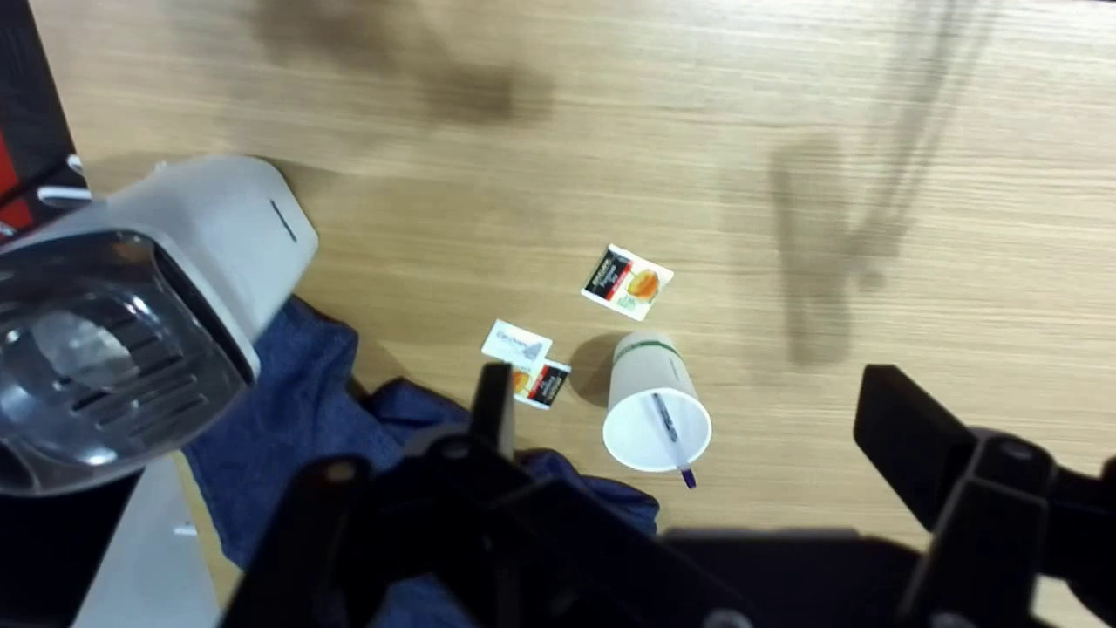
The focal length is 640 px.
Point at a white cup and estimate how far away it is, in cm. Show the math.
Pixel: (649, 369)
Opposite edges: (651, 471), (670, 339)
Span in pixels = sqrt((670 - 651)^2 + (471 - 339)^2) = 133 px
Actual span ≈ 11.9 cm
Distance from the camera = focal length * actual span / span in pixels = 640 * 11.9 / 133 = 57.3 cm
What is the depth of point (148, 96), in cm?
49.0
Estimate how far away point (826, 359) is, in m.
0.609
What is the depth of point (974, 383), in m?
0.622
